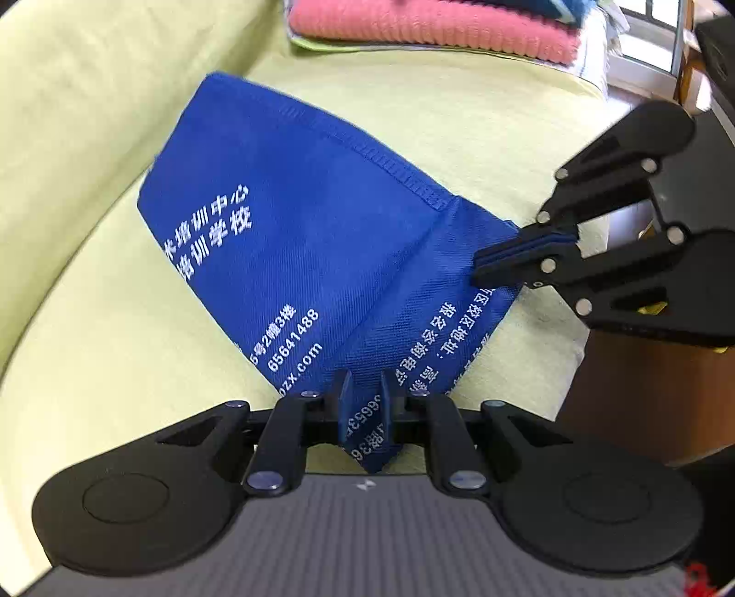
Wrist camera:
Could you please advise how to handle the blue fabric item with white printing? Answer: Pinch an edge and lift gently.
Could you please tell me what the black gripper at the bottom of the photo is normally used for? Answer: It is normally used for grasping and holding objects.
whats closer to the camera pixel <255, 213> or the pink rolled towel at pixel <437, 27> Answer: Pixel <255, 213> is closer to the camera.
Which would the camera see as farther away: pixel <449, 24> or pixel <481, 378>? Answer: Pixel <449, 24> is further away.
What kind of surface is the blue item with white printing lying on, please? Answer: It is lying on a soft, pale yellow padded surface.
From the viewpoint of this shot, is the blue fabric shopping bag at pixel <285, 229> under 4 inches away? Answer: no
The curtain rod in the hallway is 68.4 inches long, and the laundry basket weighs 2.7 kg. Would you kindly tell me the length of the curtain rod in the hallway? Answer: 68.4 inches
